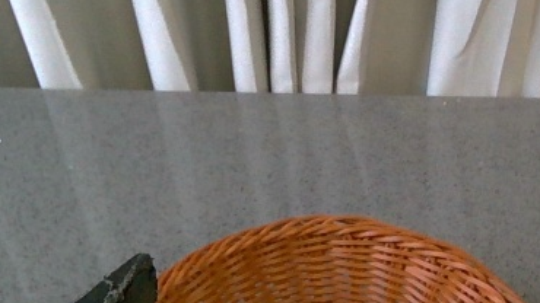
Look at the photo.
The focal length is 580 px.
Taken left-right from the claw, the wicker basket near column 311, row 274 is located 3cm left.
The approach depth from the fingertips to the wicker basket is about 20cm.
The end-effector-frame vertical offset from the gripper line to the wicker basket comes out to 18cm down.
